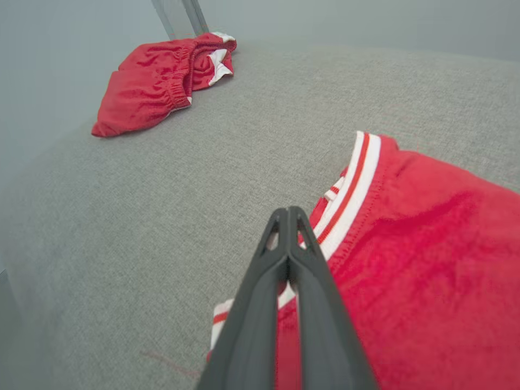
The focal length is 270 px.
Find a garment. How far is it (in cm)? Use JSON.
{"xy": [443, 223], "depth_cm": 13.1}
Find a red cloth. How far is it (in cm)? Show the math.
Pixel: (171, 68)
Endpoints: (98, 113), (232, 38)
Size in pixels = sqrt((232 - 98)**2 + (113 - 38)**2) = 154 px
Real size ~ 21.2 cm
Distance = focal length * real size / size in pixels = 270 * 21.2 / 154 = 37.2 cm
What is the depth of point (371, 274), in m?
0.132
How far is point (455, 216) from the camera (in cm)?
13.0
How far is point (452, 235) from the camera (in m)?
0.128
